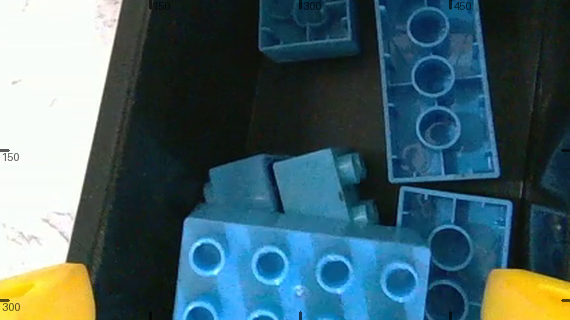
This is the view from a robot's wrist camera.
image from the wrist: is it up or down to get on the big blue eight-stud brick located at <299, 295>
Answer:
down
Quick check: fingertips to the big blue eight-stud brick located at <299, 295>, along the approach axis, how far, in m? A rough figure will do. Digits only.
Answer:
0.03
